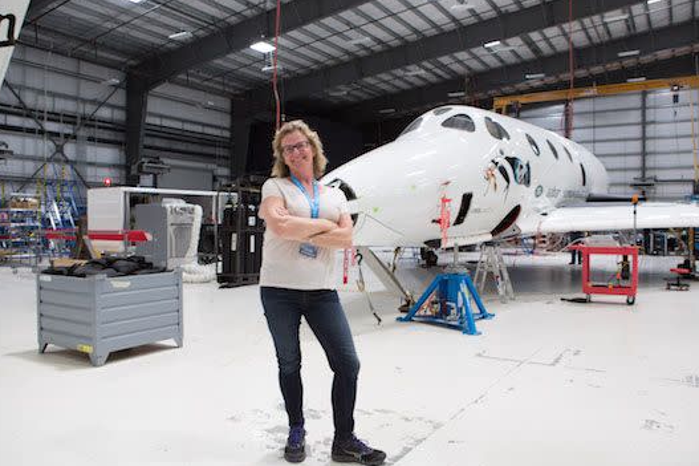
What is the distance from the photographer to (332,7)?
54.6 feet

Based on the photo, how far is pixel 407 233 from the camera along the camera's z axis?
20.5 ft

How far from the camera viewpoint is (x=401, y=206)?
19.3ft

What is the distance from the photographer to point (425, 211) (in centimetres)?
624

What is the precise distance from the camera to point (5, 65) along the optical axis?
228cm

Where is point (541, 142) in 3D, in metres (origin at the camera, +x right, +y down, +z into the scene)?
(3.46, -1.62, 9.45)

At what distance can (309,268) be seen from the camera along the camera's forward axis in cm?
273

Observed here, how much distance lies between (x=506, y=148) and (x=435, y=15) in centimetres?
1368

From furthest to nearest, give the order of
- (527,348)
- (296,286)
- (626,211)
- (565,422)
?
(626,211) → (527,348) → (565,422) → (296,286)

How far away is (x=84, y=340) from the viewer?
4.86m

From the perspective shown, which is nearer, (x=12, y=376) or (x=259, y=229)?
(x=12, y=376)

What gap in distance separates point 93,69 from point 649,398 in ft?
87.8

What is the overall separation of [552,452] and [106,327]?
386 centimetres

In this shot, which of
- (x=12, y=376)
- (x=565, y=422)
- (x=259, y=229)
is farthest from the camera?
(x=259, y=229)

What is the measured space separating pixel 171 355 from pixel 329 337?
9.65 ft

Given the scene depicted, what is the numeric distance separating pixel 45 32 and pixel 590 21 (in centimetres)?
2134

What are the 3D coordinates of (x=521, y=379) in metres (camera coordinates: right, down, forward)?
(1.39, 1.18, 4.22)

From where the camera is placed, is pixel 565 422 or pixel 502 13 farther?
pixel 502 13

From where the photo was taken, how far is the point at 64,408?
3.68 m

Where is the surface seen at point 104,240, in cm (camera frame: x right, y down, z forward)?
(-543, 18, 1194)

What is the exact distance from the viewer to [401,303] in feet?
25.2

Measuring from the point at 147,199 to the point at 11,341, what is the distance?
1192cm
